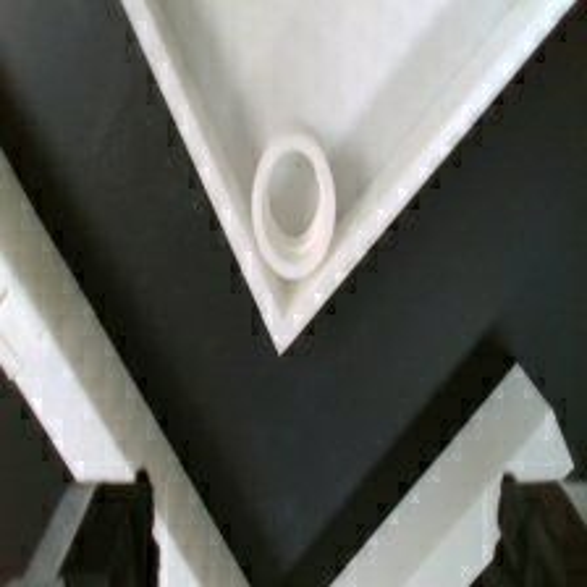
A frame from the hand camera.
Q: What depth would a depth sensor at the camera report for point (x=66, y=245)? Report lengths in millimeters. Roughly is fine.
A: 188
Q: Range to the panel near (x=394, y=106)? Report lengths in millimeters. Roughly is fine.
A: 179
Q: Checking: how far is point (x=462, y=69) from the panel near (x=394, y=106)? Report lengths in millimeters. Roughly is fine.
A: 29
Q: Of point (x=192, y=119) and point (x=512, y=148), which one is farther from the camera?
A: point (x=512, y=148)
